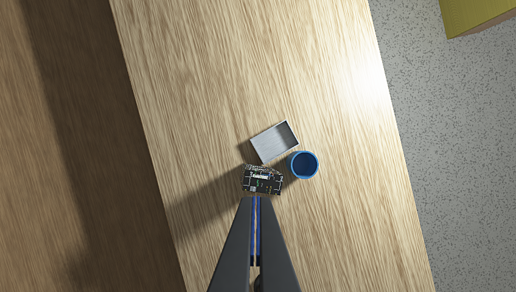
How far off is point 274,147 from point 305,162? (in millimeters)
90
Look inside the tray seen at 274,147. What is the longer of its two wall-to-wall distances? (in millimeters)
99
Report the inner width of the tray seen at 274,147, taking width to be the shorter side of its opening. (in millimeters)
67
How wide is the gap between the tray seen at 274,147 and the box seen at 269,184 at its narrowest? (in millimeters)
5
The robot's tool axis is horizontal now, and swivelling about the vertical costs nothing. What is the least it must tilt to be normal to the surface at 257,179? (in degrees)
90
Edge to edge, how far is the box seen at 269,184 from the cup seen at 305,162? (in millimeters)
37
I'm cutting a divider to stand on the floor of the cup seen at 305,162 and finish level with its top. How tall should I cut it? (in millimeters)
54
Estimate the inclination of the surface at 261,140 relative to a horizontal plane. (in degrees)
0
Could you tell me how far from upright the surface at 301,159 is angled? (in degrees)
90
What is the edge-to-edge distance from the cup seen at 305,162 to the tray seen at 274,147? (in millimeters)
10
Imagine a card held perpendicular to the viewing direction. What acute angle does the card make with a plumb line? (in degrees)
84
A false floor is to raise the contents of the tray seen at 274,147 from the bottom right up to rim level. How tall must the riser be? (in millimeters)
20
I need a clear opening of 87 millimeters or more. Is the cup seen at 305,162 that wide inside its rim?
No
